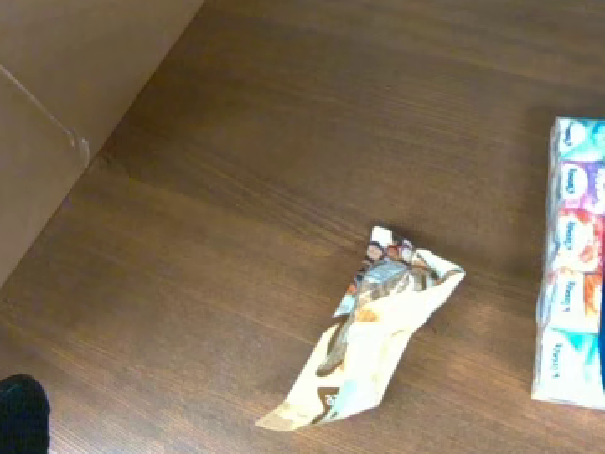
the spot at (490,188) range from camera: 552 millimetres
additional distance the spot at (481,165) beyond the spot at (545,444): 128 millimetres
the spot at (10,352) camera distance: 612 millimetres
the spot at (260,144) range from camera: 652 millimetres
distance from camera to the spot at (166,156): 679 millimetres
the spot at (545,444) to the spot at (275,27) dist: 590 millimetres
